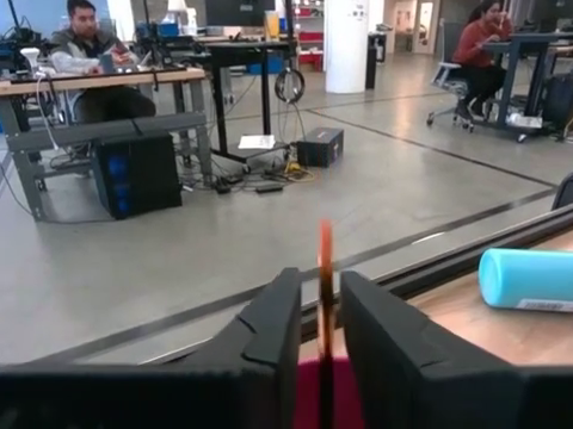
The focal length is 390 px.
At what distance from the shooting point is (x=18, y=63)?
2274 mm

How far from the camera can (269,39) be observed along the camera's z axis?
279.7cm

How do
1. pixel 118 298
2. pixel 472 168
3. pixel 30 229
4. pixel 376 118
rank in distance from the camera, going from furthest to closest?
pixel 376 118 > pixel 472 168 > pixel 30 229 > pixel 118 298

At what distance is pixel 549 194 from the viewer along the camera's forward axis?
2.549 meters

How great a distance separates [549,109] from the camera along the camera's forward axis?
3773mm

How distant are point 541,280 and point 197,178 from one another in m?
2.746

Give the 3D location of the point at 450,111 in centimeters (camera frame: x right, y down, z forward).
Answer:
(189.9, -119.4, 447.3)

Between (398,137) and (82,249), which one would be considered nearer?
(82,249)

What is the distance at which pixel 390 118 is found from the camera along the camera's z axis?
4504 millimetres

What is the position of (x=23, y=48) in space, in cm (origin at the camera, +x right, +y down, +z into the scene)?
(-153.8, -97.3, 223.9)

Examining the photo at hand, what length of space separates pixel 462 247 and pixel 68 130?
2.424 meters

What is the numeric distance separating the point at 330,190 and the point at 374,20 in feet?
13.522

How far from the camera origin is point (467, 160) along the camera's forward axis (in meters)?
3.201

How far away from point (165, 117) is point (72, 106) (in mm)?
658

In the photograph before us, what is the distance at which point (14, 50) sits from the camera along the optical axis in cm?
223.4

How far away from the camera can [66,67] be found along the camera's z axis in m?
2.507

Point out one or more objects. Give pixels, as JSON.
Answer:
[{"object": "orange-tipped paintbrush", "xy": [325, 280]}]
